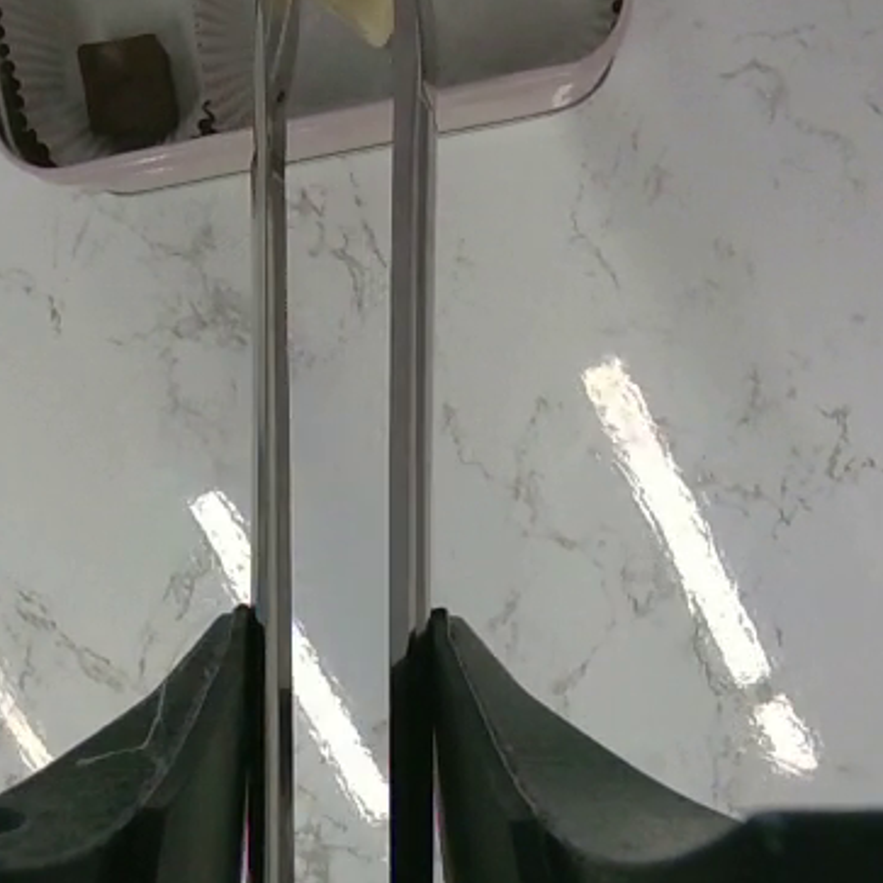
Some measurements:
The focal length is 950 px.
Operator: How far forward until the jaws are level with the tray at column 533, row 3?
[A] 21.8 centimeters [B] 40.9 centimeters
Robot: [A]
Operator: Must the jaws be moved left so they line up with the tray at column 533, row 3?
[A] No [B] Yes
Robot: [A]
